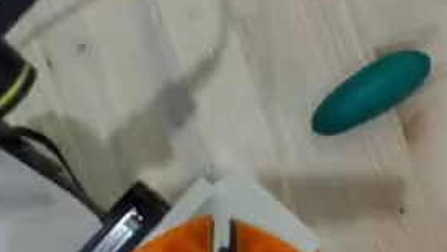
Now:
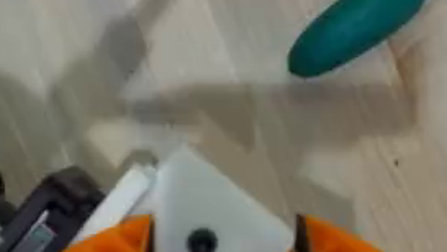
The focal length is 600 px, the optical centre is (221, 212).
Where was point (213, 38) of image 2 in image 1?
[250, 100]
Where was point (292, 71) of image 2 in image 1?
[314, 129]
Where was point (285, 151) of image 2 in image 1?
[307, 196]
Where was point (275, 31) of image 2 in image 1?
[302, 97]
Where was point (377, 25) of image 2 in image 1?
[387, 94]
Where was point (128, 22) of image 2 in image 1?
[180, 83]
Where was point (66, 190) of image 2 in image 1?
[150, 195]
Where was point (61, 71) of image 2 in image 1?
[122, 121]
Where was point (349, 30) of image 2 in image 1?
[364, 97]
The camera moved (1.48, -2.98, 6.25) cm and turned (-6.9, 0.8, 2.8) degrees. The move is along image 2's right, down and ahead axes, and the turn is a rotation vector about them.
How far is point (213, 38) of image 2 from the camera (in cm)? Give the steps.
In image 1: (250, 100)
Lens distortion: small
Without the rotation = (250, 100) rotated by (6.9, -0.8, -2.8) degrees = (235, 22)
Parallax in x = 235 - 213 = 22 px
Pixels from centre = 235 - 221 = 14 px
Depth = (focal length * move right - pixels from centre * move ahead) / parallax = (600 * 1.48 - 14 * 6.25) / 22 = (888 - 87.5) / 22 = 800.5 / 22 = 36.4 cm
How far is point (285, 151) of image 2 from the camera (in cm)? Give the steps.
In image 1: (307, 196)
Lens distortion: small
Without the rotation = (307, 196) rotated by (6.9, -0.8, -2.8) degrees = (297, 119)
Parallax in y = 119 - 151 = -32 px
Pixels from centre = 119 - 212 = -93 px
Depth = (focal length * move down - pixels from centre * move ahead) / parallax = (600 * (-2.98) - (-93) * 6.25) / (-32) = (-1788 - (-581.25)) / (-32) = -1206.75 / (-32) = 37.7 cm
